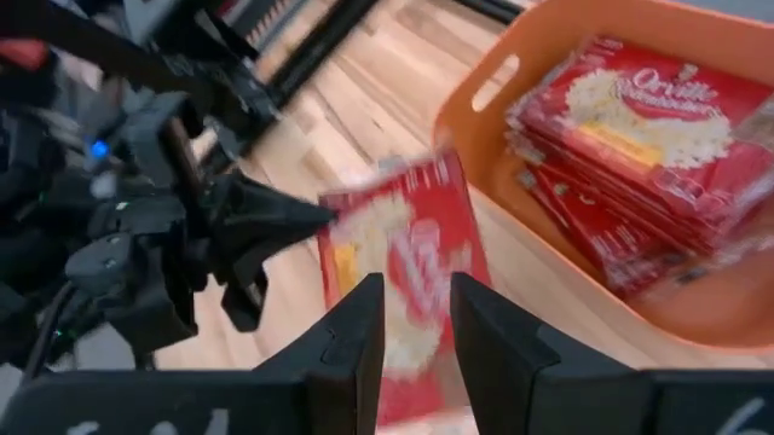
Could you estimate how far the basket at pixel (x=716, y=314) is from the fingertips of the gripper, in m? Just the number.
0.298
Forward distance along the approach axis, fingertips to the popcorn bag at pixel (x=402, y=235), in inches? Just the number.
5.0
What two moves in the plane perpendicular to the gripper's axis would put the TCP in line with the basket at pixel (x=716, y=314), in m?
right: 0.234, down: 0.110
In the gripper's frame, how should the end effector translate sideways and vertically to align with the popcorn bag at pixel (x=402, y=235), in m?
right: 0.001, down: 0.038
